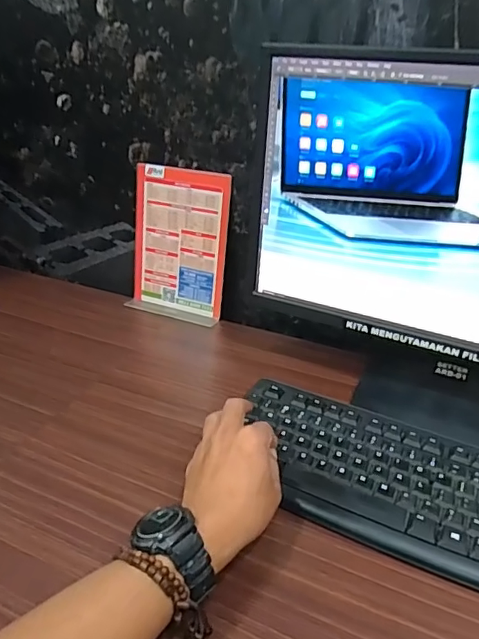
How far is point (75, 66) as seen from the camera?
0.718m

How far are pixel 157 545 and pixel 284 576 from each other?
0.398ft

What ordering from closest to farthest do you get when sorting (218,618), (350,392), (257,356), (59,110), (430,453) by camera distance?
(218,618) < (430,453) < (350,392) < (257,356) < (59,110)

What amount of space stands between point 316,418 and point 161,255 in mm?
368

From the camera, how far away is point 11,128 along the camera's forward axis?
803 mm

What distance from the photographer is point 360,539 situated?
424 millimetres

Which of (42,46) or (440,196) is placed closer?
(440,196)

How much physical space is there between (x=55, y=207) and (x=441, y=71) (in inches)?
24.72

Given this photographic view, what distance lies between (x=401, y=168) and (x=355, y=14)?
197mm

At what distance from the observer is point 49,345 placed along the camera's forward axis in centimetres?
66.5

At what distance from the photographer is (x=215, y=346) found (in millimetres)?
692

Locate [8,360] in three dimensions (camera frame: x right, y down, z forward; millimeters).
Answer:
(-294, 52, 637)

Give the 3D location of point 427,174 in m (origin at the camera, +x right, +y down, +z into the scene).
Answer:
(0.181, -0.140, 0.492)

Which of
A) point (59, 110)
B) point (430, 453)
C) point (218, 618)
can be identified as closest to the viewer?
point (218, 618)

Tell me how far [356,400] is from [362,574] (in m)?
0.227

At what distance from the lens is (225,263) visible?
735 millimetres

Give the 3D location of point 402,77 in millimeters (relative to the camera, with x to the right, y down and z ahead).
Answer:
(151, -225, 471)

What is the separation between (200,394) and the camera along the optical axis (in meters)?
0.600

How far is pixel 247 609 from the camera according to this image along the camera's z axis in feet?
1.213

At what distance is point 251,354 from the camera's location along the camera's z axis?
686 mm

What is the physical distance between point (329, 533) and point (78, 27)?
0.707 metres

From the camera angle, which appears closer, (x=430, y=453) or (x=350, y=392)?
(x=430, y=453)

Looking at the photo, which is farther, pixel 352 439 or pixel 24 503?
pixel 352 439
